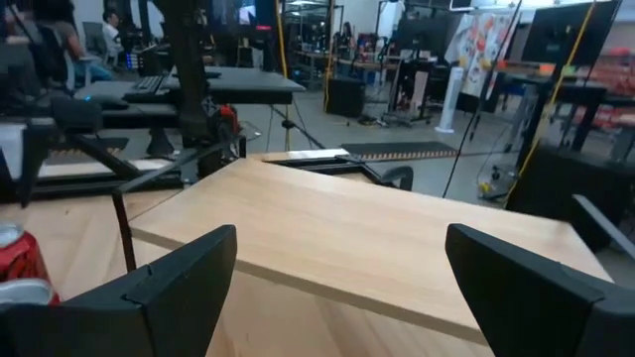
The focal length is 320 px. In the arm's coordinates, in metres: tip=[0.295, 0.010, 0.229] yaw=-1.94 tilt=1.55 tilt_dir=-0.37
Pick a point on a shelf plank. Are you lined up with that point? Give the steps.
Shelf plank: pixel (367, 238)
Where the gripper would land, going straight down: below the image
Error right in the image ≈ 0.045 m
Error up in the image ≈ 0.160 m
Image right, in the arm's axes = (cos(yaw), sin(yaw)) = (cos(-1.94), sin(-1.94)) = (-0.361, -0.933)
Image up, in the arm's axes = (-sin(yaw), cos(yaw)) = (0.933, -0.361)
Move = error right × image right + error up × image up = 0.045 × (-0.361, -0.933) + 0.160 × (0.933, -0.361) = (0.133, -0.100) m
Target = tip + move = (0.295, 0.010) + (0.133, -0.100) = (0.428, -0.090) m
Length of the move = √(0.133² + (-0.100)²) = 0.166 m
Lined up (within 0.02 m)? 0.166 ≥ 0.02, so no
